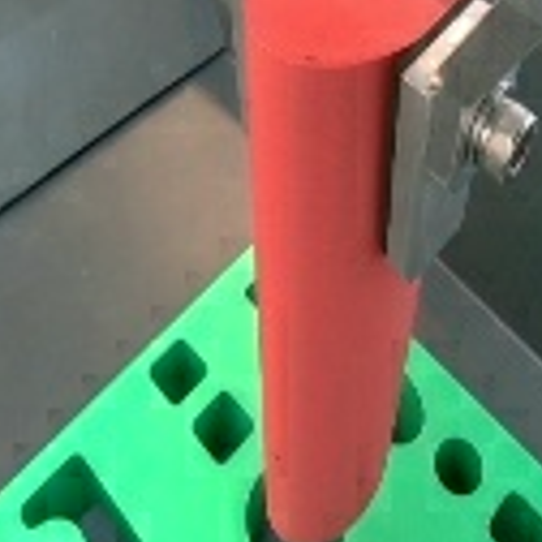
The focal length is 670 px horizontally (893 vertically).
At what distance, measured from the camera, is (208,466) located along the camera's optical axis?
14.32 inches

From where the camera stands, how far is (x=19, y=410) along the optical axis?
439 mm

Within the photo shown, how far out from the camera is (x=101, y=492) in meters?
0.373

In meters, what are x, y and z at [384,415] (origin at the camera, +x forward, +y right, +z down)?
(0.182, 0.031, 0.030)

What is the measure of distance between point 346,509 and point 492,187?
0.921 ft

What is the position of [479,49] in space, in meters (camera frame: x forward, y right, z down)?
(0.107, 0.034, -0.027)

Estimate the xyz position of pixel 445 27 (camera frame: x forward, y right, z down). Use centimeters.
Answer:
(11.2, 2.9, -3.0)

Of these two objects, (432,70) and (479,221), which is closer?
(432,70)

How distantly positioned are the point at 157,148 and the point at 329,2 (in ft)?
1.478

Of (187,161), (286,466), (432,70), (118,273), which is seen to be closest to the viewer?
(432,70)

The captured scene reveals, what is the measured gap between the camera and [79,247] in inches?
19.79

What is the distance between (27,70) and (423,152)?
0.470 meters

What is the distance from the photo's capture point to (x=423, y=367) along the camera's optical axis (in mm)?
390

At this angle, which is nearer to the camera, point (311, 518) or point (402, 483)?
point (311, 518)

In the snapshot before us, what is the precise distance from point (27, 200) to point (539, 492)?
1.301 ft

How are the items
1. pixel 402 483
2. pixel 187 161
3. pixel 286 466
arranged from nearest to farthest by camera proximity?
pixel 286 466
pixel 402 483
pixel 187 161

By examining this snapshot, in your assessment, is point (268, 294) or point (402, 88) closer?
point (402, 88)

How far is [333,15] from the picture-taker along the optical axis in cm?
11.2

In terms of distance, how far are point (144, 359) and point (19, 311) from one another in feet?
0.425

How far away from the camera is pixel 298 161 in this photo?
12.0 centimetres

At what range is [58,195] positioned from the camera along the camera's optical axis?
527 millimetres

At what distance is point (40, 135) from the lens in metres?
0.530

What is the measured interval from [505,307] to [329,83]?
15.14 inches
